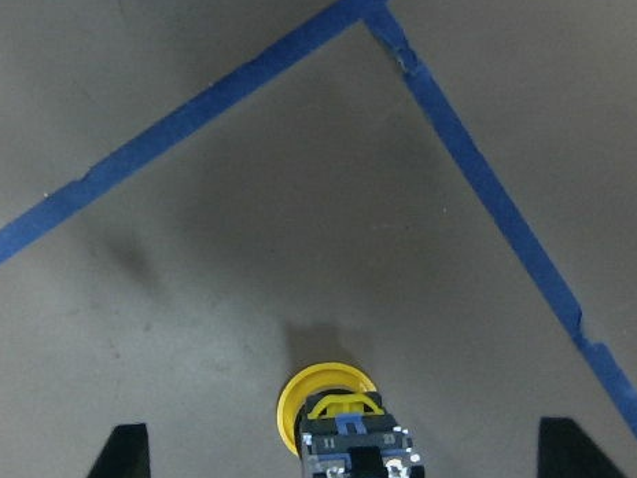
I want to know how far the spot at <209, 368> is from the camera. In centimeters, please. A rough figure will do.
~23 cm
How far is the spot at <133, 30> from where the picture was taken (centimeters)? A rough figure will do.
~21 cm
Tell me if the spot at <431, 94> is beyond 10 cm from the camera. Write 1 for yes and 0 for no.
1
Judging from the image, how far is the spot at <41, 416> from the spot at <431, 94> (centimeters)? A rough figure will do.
~18 cm
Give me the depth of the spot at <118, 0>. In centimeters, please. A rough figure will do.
~21 cm
